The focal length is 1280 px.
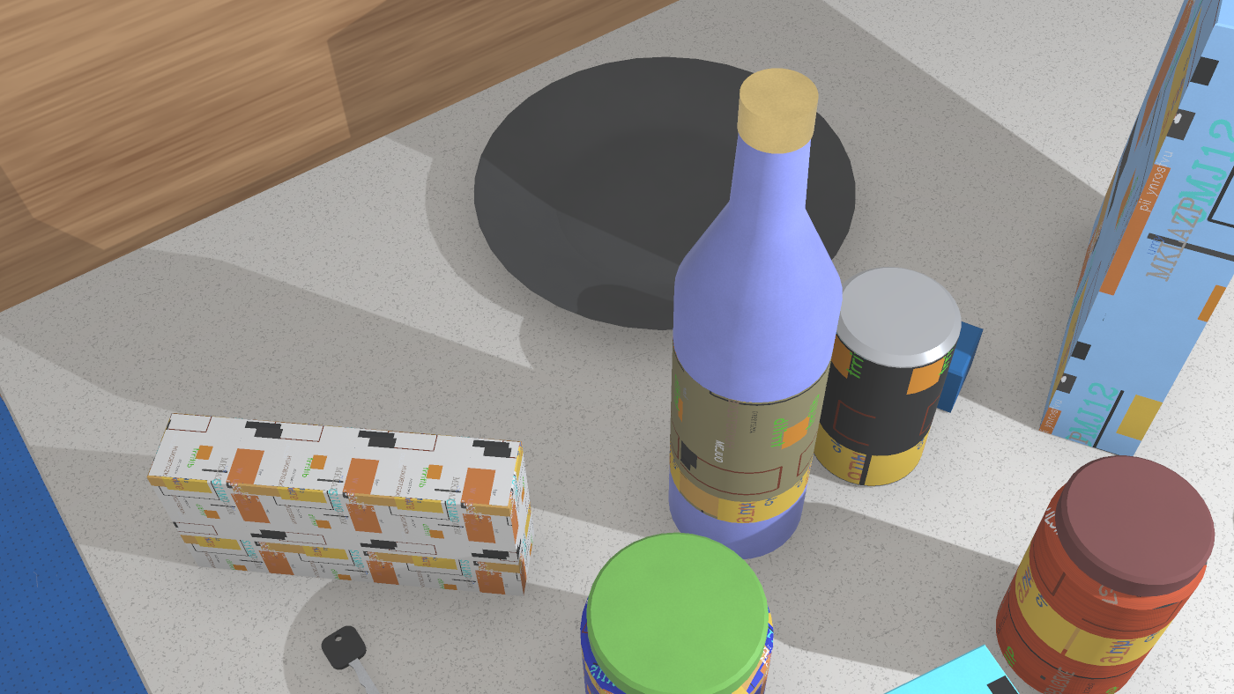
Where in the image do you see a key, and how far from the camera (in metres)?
(348, 654), 0.673 metres

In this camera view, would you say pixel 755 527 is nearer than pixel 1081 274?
Yes

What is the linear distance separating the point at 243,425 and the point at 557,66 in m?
0.42

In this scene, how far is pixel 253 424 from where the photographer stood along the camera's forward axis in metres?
0.65

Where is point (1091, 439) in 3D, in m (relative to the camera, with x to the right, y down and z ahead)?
(0.274, 0.053, 0.740)

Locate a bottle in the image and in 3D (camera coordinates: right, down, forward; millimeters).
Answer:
[754, 335], at (59, -5, 554)

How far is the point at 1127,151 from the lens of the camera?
2.506 ft

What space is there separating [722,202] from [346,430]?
0.33m

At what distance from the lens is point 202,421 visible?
0.65 meters

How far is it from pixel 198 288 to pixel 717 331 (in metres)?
0.42

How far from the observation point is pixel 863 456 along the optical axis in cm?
70.5

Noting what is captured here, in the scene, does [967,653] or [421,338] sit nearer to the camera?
[967,653]

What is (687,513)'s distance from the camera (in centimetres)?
69.3

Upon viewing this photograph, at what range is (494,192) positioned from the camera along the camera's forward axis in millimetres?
854

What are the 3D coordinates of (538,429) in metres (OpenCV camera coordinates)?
(-0.047, 0.049, 0.761)

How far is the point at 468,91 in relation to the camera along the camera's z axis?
983 mm

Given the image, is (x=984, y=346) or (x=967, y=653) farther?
(x=984, y=346)

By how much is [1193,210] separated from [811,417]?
0.654 ft

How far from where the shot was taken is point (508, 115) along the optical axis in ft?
2.93
